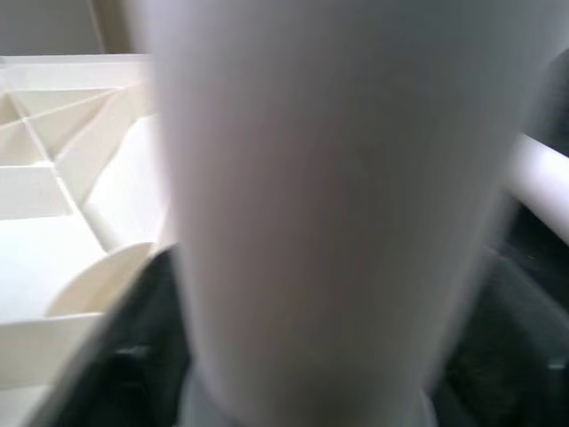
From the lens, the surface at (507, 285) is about 62 mm away.
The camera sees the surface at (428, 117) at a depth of 47 mm.
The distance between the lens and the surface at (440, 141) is 49 mm.
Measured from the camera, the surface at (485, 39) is 45 mm away.
